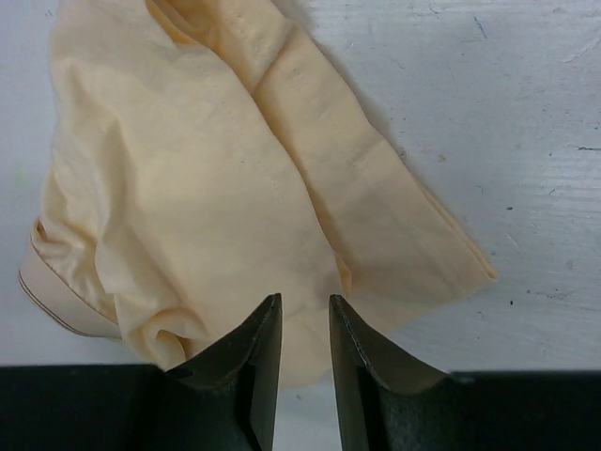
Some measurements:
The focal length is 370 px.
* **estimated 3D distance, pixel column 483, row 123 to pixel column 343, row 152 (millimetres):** 51
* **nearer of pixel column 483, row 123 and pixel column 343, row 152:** pixel column 483, row 123
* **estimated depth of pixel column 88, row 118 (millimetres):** 163
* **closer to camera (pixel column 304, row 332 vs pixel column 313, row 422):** pixel column 304, row 332
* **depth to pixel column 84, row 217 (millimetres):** 198
